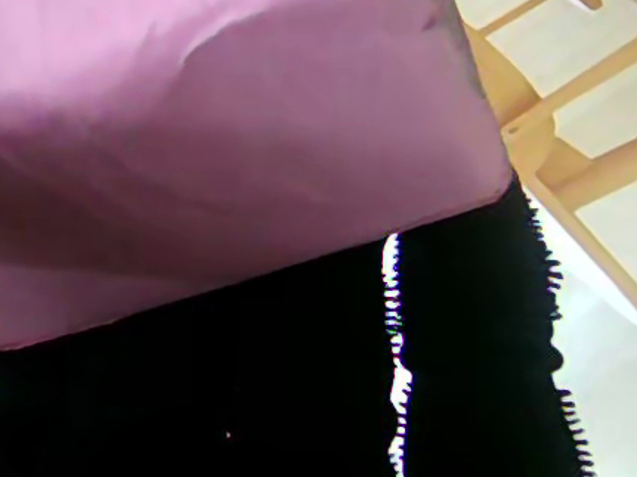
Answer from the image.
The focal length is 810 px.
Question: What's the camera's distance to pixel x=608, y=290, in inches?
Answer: 16.4 inches.

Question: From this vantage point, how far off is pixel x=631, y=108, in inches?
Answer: 17.8 inches.

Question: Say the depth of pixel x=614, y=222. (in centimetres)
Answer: 43.0 centimetres.

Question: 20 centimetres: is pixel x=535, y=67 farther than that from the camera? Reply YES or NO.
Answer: YES.

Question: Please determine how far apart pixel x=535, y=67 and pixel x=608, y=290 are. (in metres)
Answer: 0.129 metres.

